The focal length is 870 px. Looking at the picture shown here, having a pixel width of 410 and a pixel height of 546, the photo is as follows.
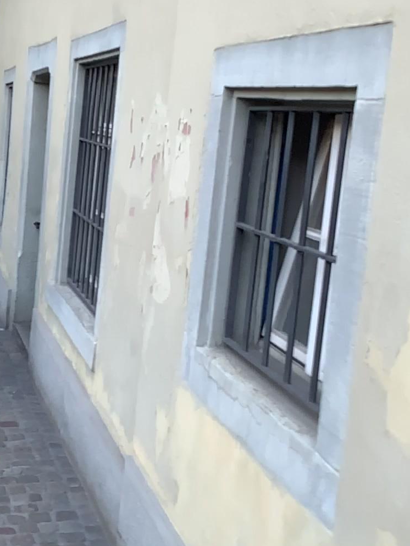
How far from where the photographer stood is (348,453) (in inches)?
69.6

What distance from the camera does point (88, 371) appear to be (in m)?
4.26

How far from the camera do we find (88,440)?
13.0 ft

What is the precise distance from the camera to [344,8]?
1.85 meters

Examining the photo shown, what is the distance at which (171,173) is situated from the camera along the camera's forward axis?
10.3ft

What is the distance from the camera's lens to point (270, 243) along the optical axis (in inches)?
96.7

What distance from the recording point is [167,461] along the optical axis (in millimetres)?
2910

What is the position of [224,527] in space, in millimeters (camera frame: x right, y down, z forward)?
(50, 671, 2378)

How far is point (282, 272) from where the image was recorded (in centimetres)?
230

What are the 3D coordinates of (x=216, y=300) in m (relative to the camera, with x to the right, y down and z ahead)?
(0.03, 0.08, 2.63)

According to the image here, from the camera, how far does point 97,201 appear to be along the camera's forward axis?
449 centimetres

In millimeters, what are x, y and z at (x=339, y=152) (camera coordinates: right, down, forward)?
(309, -277, 2009)
